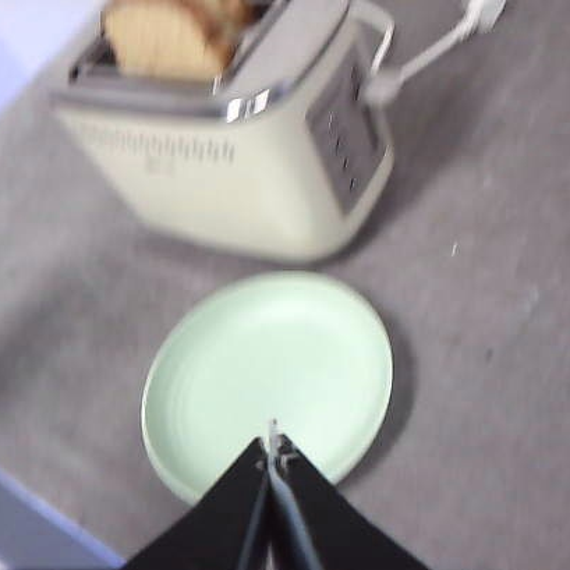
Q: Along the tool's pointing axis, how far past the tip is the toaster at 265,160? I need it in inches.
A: 13 inches.
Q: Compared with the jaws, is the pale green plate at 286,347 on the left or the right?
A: Right.
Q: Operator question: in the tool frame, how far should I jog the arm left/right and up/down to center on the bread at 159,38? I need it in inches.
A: 3 inches left; 4 inches up.
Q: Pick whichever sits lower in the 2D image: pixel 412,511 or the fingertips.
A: Pixel 412,511.
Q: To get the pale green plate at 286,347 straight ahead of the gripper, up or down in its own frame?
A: Down.
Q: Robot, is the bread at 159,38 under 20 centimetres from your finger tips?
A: No.
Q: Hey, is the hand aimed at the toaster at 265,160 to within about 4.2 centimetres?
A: Yes.
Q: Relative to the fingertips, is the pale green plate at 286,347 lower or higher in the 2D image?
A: Higher.
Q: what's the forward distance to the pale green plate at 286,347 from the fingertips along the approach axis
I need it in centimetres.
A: 35 centimetres.
